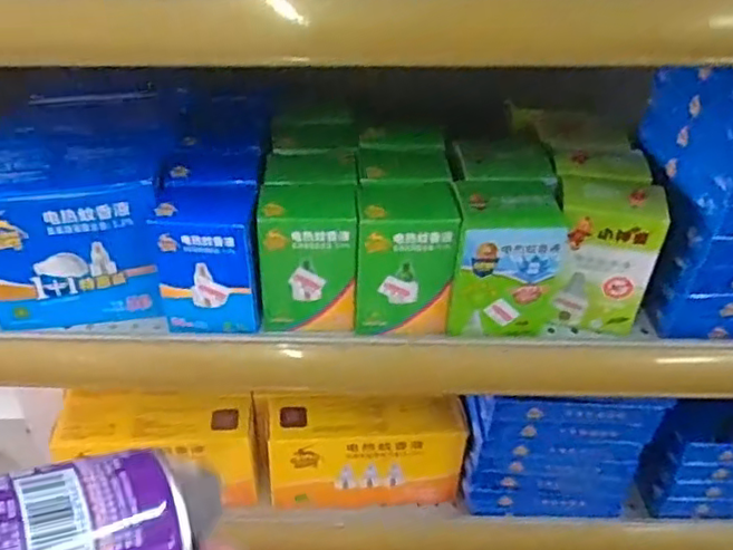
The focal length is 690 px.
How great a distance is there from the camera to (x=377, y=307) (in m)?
0.494

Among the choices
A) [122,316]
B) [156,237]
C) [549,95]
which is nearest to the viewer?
[156,237]

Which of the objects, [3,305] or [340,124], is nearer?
[3,305]

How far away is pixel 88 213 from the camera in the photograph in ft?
1.469

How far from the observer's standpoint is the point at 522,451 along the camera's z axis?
605 millimetres

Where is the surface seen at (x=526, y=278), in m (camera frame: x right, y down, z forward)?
(0.106, 0.002, 0.474)

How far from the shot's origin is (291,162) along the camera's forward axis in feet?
1.641

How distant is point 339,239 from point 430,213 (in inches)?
2.43

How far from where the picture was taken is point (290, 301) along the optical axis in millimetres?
494

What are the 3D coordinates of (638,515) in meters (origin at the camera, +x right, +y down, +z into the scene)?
(0.261, 0.232, 0.690)

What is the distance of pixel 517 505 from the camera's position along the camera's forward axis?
2.161ft

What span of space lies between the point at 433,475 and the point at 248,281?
295 millimetres

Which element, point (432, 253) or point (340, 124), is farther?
point (340, 124)

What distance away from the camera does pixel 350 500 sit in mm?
667

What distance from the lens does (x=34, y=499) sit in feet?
0.784

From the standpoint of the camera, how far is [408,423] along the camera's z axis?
63.8 cm

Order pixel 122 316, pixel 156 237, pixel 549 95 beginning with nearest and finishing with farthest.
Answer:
pixel 156 237, pixel 122 316, pixel 549 95

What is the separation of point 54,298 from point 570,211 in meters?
0.369

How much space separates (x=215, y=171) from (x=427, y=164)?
0.508 ft

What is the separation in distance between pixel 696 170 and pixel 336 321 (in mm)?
258

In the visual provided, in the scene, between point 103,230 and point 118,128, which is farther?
point 118,128

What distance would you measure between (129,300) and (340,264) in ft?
0.539

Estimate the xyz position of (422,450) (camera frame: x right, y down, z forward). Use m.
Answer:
(0.050, 0.159, 0.632)
